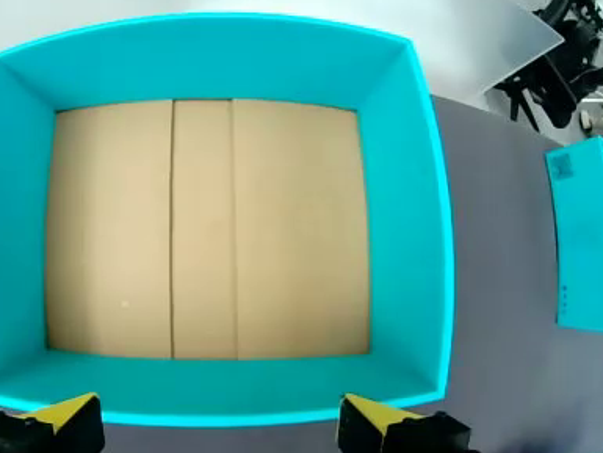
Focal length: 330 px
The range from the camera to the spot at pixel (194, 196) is 13 inches.
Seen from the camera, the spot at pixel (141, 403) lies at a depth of 7 inches.
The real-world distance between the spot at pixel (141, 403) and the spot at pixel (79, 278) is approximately 7 inches.
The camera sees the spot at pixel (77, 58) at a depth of 9 inches.
